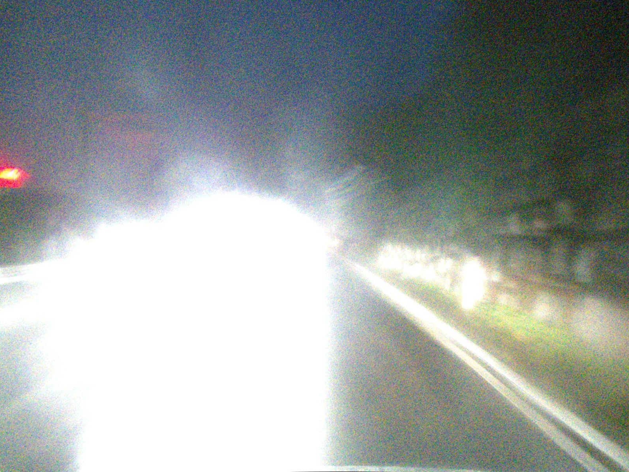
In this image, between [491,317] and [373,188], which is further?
[373,188]

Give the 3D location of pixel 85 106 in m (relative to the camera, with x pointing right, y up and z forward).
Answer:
(-11.46, 6.19, 32.35)

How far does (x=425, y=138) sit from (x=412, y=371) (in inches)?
1663

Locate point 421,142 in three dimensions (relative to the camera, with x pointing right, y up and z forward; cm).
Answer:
(817, 678, 4809)

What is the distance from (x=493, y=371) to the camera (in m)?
7.09

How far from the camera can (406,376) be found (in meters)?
6.91

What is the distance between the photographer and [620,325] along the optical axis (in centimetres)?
675

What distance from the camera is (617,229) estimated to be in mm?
7356

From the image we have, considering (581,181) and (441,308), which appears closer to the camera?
(581,181)

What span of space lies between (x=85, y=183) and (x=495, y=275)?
25.8m

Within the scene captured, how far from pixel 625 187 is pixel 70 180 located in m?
29.8

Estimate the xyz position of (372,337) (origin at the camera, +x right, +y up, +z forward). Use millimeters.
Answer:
(862, -1433, 9396)

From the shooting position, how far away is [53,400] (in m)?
5.75

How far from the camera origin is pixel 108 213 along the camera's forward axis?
21.4 meters

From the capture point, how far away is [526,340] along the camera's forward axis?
26.7 ft

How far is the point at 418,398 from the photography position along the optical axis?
6.08 metres

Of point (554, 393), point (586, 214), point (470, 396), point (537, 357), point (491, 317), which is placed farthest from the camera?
point (491, 317)

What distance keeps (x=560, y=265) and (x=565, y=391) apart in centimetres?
319

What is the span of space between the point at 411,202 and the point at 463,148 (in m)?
5.39

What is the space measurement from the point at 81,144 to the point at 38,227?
17.3 metres

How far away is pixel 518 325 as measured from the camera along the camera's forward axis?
29.5 ft

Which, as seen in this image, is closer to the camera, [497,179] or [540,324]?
[540,324]

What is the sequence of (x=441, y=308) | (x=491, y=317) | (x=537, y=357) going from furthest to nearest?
1. (x=441, y=308)
2. (x=491, y=317)
3. (x=537, y=357)
